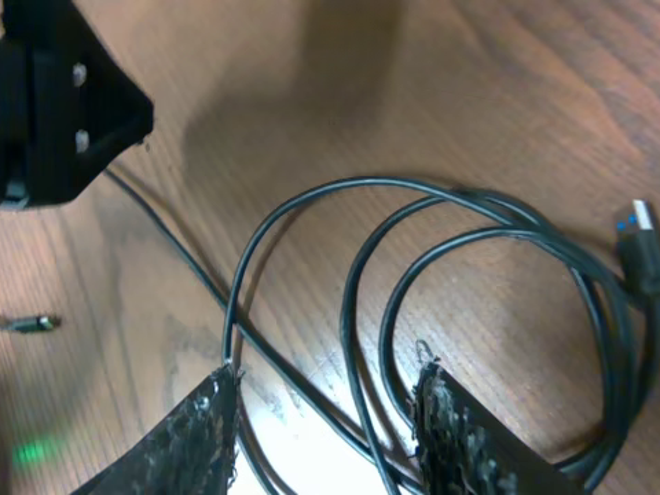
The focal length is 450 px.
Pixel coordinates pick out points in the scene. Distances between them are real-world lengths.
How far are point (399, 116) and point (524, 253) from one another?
8.9cm

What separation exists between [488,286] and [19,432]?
0.29 m

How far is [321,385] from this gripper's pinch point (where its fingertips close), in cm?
11.4

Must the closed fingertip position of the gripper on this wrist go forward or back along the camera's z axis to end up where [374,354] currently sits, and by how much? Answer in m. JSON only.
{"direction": "forward", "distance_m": 0.104}

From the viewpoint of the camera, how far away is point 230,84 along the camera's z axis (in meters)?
0.27

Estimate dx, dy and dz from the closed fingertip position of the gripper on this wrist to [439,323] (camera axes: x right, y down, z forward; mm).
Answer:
(50, -2, 97)

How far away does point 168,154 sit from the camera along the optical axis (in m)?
0.28

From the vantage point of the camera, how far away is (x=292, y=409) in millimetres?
208

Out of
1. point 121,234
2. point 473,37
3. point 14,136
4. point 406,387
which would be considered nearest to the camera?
point 14,136

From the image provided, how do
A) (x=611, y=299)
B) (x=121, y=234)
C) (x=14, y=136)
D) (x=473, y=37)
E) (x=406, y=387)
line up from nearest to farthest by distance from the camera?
1. (x=14, y=136)
2. (x=611, y=299)
3. (x=406, y=387)
4. (x=473, y=37)
5. (x=121, y=234)

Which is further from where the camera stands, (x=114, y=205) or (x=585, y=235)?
(x=114, y=205)

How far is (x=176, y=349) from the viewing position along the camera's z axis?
0.24 metres

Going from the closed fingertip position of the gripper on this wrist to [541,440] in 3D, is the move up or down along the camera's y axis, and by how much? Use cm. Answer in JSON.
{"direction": "down", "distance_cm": 3.8}

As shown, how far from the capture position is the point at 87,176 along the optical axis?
0.15 metres

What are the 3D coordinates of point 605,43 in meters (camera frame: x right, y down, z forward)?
(0.117, -0.087, 0.192)

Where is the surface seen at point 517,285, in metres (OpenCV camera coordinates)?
(0.076, 0.015, 0.183)

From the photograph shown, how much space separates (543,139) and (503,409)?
11.3 centimetres

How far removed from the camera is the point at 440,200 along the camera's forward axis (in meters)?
0.20

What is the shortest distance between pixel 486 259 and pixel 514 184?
0.03 metres

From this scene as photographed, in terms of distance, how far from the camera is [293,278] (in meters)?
0.22

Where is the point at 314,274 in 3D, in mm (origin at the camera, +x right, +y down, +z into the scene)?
(-8, 13, 219)

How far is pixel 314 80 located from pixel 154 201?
0.12 m

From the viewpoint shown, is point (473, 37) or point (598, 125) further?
point (473, 37)

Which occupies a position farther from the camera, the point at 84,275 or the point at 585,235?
the point at 84,275

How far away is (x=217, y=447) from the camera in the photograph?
76mm

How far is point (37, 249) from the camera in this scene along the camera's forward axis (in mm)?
304

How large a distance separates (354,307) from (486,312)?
5.7cm
